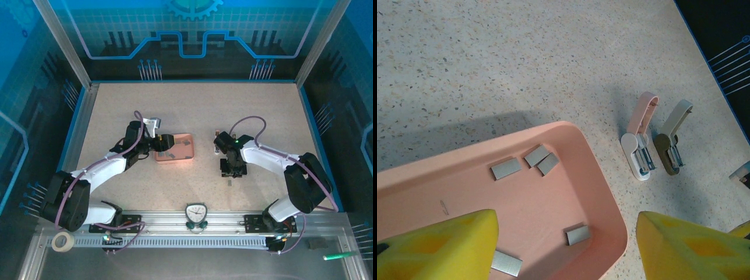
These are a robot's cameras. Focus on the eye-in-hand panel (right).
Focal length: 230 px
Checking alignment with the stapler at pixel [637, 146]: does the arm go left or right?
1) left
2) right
2) right
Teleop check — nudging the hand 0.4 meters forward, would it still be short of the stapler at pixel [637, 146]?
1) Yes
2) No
2) No
